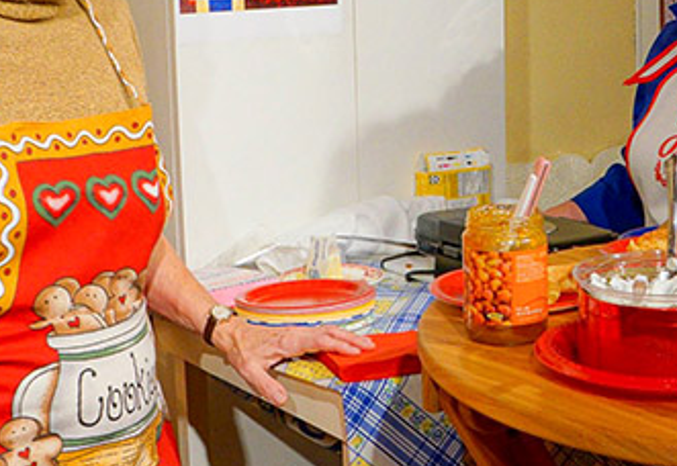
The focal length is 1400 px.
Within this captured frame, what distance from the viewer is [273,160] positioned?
2552 mm

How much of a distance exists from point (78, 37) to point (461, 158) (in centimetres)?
108

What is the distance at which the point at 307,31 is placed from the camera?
2.56m

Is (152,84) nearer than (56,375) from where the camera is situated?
No

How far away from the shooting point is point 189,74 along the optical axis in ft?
7.93

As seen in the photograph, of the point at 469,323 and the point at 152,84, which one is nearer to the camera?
the point at 469,323

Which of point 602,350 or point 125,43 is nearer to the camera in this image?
point 602,350

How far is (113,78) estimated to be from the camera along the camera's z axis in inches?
74.0

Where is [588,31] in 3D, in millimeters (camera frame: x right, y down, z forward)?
(642, -518, 3538)

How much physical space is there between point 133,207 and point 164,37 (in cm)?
66

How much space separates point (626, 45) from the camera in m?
3.64

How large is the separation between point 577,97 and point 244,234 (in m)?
1.34

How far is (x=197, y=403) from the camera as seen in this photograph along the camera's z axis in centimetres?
252

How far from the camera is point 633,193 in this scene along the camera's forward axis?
258cm

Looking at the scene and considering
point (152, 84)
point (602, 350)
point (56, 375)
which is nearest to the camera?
point (602, 350)

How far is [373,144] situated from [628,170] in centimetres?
49

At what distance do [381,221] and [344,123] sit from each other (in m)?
0.20

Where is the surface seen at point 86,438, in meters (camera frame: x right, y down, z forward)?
(-0.31, 0.25, 1.81)

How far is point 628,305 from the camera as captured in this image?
4.62 ft

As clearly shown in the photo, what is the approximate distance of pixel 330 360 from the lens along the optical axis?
196 cm

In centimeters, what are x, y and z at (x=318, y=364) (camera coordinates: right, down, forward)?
(-3, 18, 200)

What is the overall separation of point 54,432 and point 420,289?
29.1 inches

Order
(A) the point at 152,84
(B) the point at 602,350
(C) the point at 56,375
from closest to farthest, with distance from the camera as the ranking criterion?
(B) the point at 602,350 < (C) the point at 56,375 < (A) the point at 152,84
